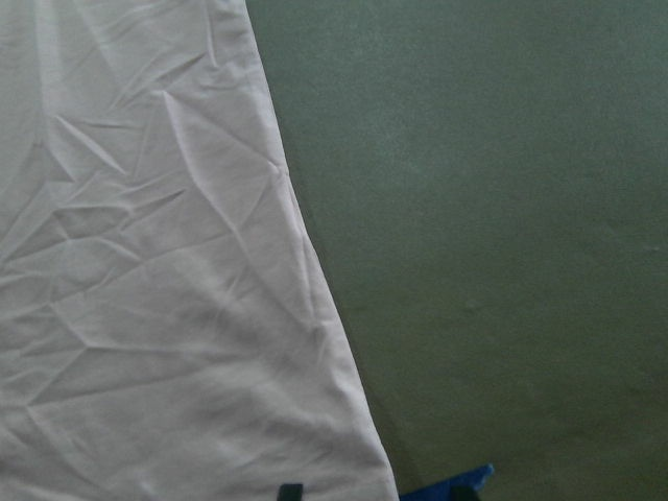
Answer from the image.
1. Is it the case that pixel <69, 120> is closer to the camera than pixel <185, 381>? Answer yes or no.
No.
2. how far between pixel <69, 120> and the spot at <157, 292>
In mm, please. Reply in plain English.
Just about 105 mm.
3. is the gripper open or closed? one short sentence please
it looks open, with the two dark tips at the bottom edge spread apart.
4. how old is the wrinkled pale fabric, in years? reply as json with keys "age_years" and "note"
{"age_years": null, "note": "can't tell the fabric's age from a photo"}
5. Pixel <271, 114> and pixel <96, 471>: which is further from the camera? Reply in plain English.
I'd go with pixel <271, 114>.
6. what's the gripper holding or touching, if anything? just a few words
nothing clearly held; tips over pale cloth and something blue
